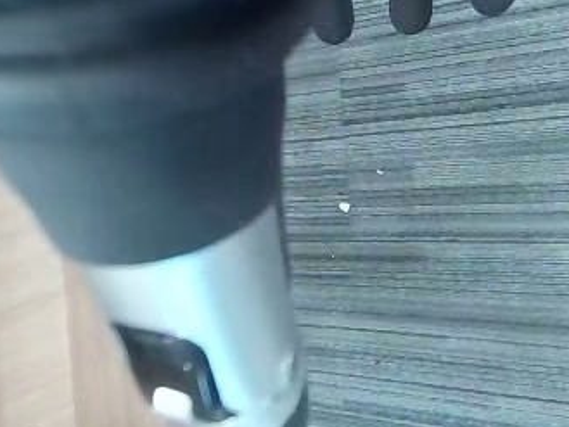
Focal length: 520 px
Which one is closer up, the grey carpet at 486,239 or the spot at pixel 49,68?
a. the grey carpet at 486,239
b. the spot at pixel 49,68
b.
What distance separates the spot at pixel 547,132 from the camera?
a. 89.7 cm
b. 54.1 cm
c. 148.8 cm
b.
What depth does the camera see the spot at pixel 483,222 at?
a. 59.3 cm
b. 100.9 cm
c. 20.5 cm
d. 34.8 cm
a.
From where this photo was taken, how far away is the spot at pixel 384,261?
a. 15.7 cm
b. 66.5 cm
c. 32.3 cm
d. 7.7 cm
b.
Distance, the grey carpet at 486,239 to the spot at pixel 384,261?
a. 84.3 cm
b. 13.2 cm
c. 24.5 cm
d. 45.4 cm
b.
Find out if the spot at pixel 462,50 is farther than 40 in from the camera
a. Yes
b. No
b.
